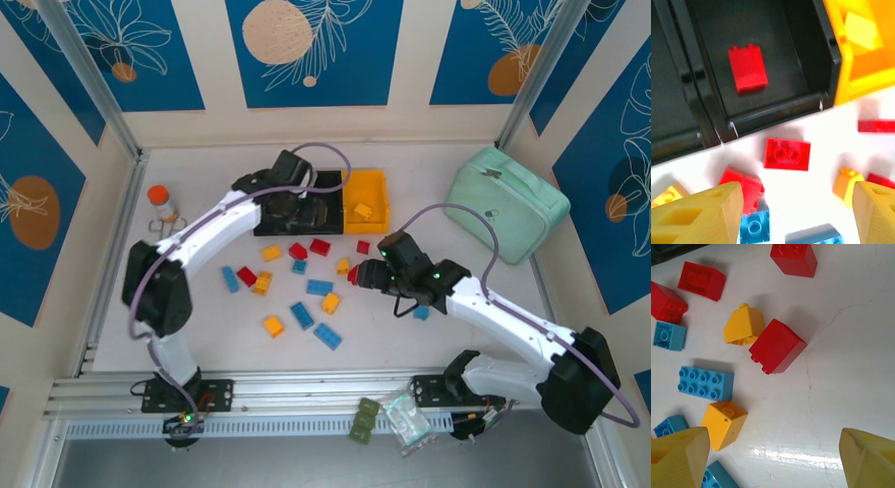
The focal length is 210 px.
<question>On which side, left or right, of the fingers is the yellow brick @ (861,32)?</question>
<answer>right</answer>
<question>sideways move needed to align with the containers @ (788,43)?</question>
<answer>left by 1.0 cm</answer>
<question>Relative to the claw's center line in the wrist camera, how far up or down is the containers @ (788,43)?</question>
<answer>up by 3.7 cm</answer>
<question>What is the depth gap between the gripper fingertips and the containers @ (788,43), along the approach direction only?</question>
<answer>about 19.5 cm</answer>
